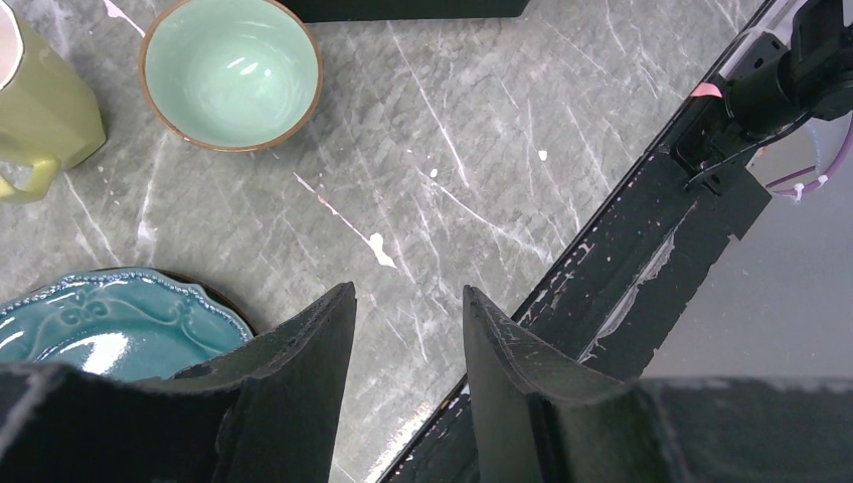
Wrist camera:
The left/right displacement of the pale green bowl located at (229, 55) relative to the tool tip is 14.6 cm to the left.
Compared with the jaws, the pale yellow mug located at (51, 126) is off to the left.
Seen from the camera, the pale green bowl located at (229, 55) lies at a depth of 33.0 cm.
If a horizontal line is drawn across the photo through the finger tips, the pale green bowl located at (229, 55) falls above it.
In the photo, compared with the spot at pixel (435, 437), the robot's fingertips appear higher.
